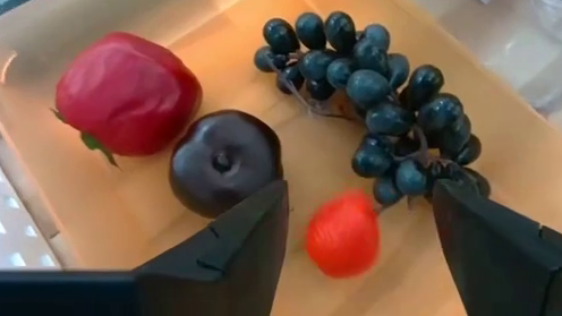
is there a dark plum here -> yep
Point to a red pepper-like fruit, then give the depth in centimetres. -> (127,92), 17.2 cm
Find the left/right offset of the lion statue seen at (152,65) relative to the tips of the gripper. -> not in this picture
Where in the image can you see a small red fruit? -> (342,235)
